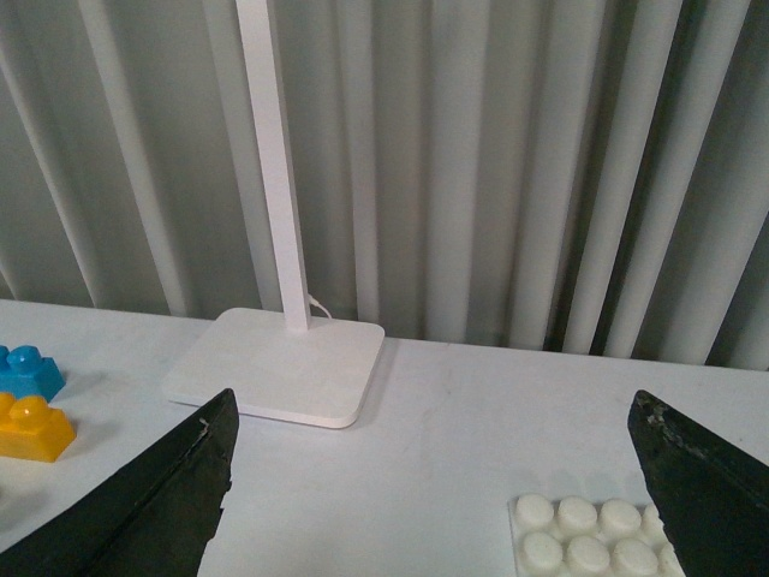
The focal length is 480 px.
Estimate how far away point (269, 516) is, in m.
0.37
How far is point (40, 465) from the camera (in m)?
0.41
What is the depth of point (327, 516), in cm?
37.2
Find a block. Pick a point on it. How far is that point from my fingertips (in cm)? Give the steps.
Where the fingertips would meet: pixel (422, 401), depth: about 10.0 cm
Block: pixel (36, 432), depth: about 40.0 cm
Forward = object depth - fingertip depth = 40.0 - 10.0 = 30.0 cm
Right of the fingertips: about -30.2 cm
Down from the fingertips: about 9.4 cm
Distance = sqrt(forward^2 + right^2 + down^2) = sqrt(30.0^2 + (-30.2)^2 + 9.4^2) = 43.6 cm
